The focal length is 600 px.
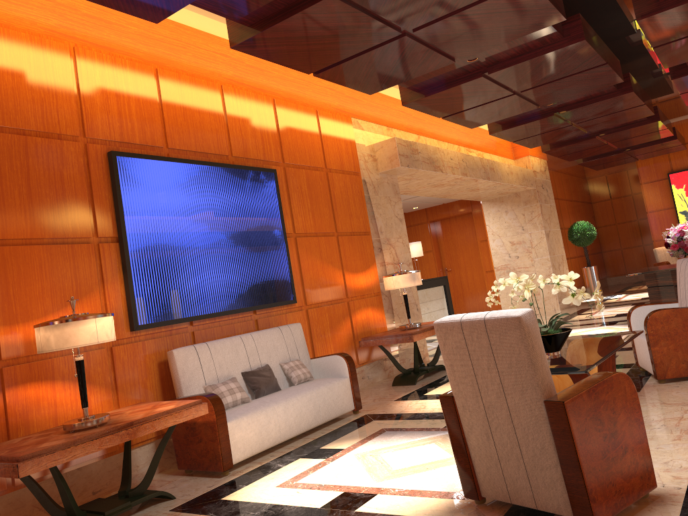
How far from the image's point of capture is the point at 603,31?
27.4 feet

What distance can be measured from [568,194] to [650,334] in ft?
41.6

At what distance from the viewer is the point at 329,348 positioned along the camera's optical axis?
21.9ft

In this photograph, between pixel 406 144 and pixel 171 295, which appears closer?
pixel 171 295

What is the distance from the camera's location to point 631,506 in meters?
2.68

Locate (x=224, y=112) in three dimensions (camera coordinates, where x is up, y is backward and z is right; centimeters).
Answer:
(124, -605, -121)

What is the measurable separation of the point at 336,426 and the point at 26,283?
9.18 feet

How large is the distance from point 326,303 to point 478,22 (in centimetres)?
339

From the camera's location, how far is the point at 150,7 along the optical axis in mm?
4048

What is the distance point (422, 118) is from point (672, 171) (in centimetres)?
958

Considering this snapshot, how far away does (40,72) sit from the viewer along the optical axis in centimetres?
447

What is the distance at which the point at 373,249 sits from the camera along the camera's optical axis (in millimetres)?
7816

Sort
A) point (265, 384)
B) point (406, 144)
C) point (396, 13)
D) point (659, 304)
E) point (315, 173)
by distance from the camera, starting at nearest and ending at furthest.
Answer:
point (396, 13)
point (265, 384)
point (659, 304)
point (315, 173)
point (406, 144)

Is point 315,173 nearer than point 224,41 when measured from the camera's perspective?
No

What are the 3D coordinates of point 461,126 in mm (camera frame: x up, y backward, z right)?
(2031, -11246, 2215)

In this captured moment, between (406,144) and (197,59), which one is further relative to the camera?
(406,144)

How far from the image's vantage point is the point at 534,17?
5.28 metres

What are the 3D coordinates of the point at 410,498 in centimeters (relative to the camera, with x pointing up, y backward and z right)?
(-144, -324, 36)

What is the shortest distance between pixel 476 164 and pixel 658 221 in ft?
27.3

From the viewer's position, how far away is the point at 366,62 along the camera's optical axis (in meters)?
5.69

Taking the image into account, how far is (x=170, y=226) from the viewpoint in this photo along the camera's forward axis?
512cm

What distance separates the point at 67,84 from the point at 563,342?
418 centimetres

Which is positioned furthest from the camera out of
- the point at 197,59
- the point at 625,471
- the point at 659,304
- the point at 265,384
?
the point at 197,59
